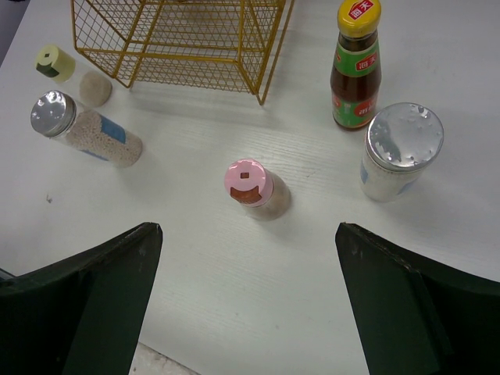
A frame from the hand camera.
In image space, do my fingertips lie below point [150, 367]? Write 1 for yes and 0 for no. 0
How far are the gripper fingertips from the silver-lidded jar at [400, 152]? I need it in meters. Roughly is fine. 0.16
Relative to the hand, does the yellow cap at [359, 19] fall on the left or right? right
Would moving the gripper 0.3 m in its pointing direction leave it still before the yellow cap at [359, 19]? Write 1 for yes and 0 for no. 0
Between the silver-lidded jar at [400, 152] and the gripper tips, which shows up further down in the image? the gripper tips
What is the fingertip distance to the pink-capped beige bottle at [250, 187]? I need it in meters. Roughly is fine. 0.17
